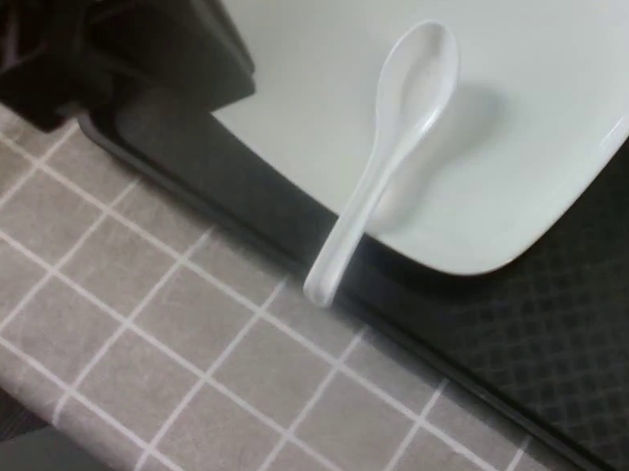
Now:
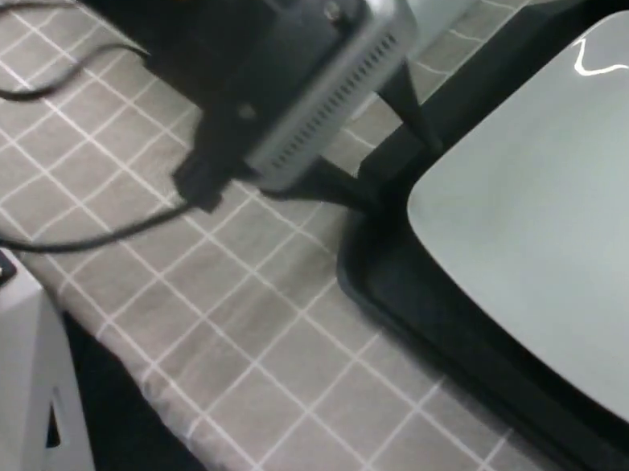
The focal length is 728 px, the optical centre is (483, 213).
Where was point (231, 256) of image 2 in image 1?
out of view
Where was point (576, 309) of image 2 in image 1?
[356, 147]
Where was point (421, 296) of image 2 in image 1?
[182, 140]
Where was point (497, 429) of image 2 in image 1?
[275, 275]
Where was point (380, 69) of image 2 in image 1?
out of view
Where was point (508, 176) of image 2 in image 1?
[279, 4]
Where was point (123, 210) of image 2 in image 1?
out of view
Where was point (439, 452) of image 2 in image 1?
[210, 303]
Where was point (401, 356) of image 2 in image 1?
[162, 205]
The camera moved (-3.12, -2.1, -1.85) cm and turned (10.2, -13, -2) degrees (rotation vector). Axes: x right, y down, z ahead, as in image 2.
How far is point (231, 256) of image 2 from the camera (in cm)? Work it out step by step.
In image 1: out of view, so can't triangulate
Depth ≈ 47.1 cm
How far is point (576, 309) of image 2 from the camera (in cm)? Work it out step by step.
In image 1: (356, 147)
Lens distortion: small
With the camera's turn undone = (356, 147) rotated by (-10.2, 13, 2) degrees = (523, 276)
Shift in x = 523 - 576 = -53 px
Pixels from centre = 523 - 483 = 40 px
Depth = (focal length * move right - pixels from centre * move ahead) / shift = (728 * (-3.12) - 40 * (-1.85)) / (-53) = (-2271.36 - (-74)) / (-53) = -2197.36 / (-53) = 41.5 cm
